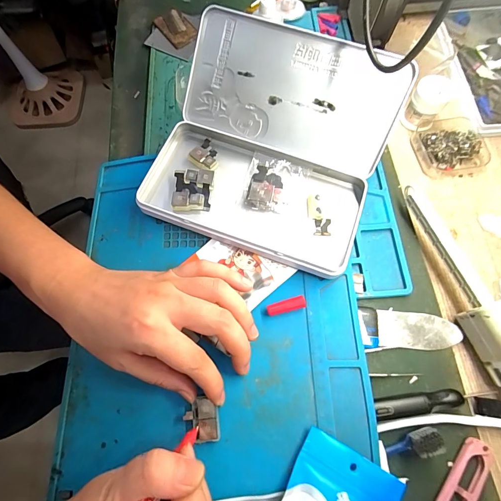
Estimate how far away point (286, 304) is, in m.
0.265
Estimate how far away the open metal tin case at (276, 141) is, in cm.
28.4
